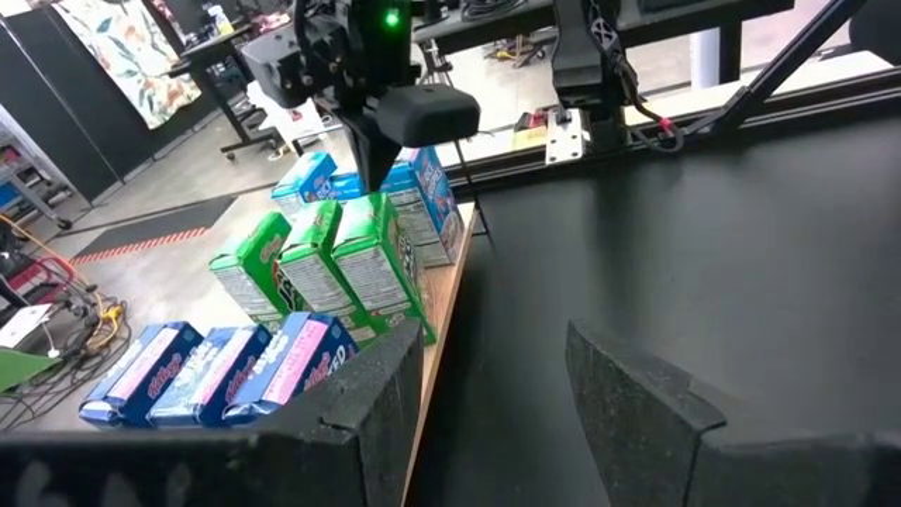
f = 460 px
Prompt: In a 1x2 grid whose cells are indexed by increasing x, which cell contains the blue cereal box located at (192,403), column 1 or column 0?
Response: column 0

Prompt: Of the two sideways gaps around the blue cereal box located at (192,403), is the gap to the left border the smaller one?
Response: yes

